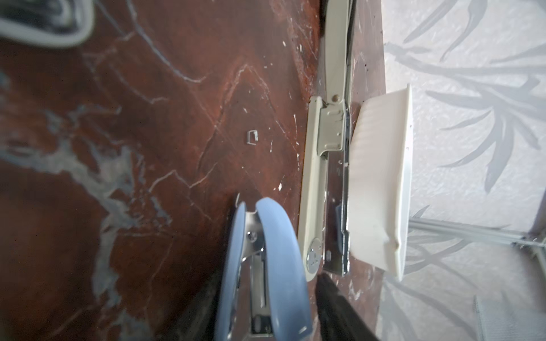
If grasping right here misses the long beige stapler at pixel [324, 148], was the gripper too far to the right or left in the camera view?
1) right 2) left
2) left
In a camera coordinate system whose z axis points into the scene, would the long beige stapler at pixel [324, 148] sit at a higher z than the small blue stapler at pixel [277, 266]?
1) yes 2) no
1) yes
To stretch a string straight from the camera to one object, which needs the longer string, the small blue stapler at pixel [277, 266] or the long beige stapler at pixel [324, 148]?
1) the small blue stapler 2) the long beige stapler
2) the long beige stapler
